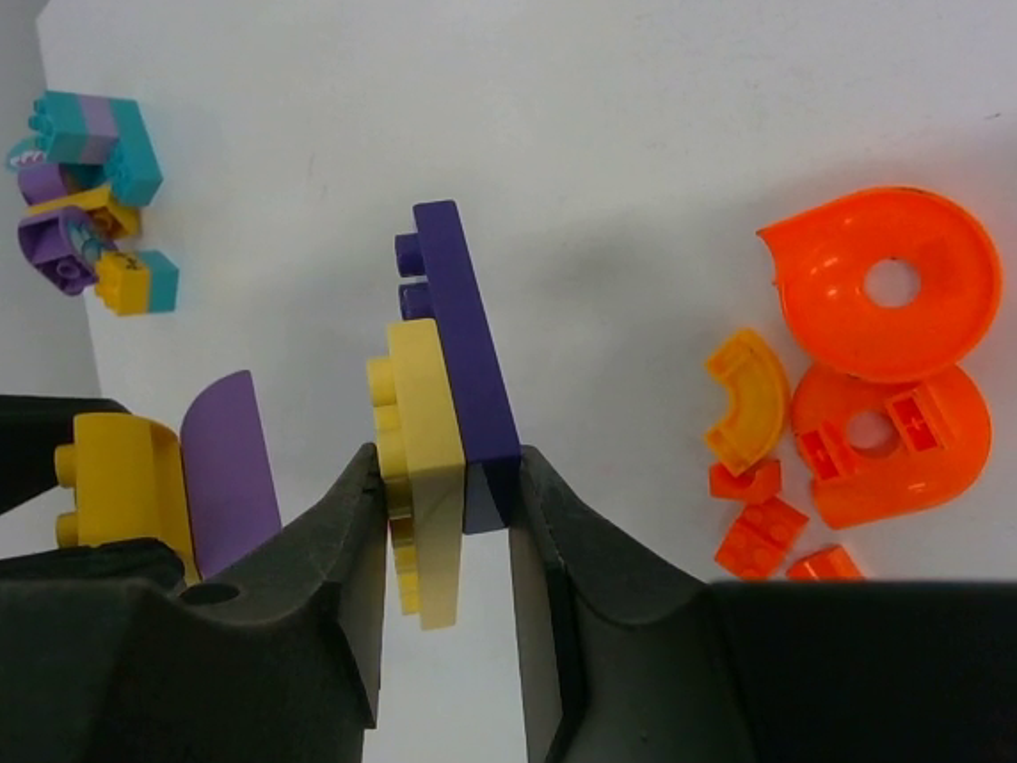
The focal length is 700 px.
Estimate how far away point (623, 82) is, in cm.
22.5
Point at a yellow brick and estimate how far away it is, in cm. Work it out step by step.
Location: (121, 463)
Edge pixels: (76, 498), (186, 496)
Size in the image = √((186 - 76)² + (498 - 496)²) = 110 px
Real size ≈ 2.2 cm
Depth = focal length · real size / size in the image = 700 · 2.2 / 110 = 14.0 cm
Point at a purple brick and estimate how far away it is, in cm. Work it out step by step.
Location: (434, 255)
Edge pixels: (415, 207), (502, 526)
Size in the image = √((502 - 415)² + (526 - 207)²) = 331 px
Real size ≈ 7.0 cm
Depth = focal length · real size / size in the image = 700 · 7.0 / 331 = 14.8 cm
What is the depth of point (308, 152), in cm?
34.6
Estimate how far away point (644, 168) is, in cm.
22.4
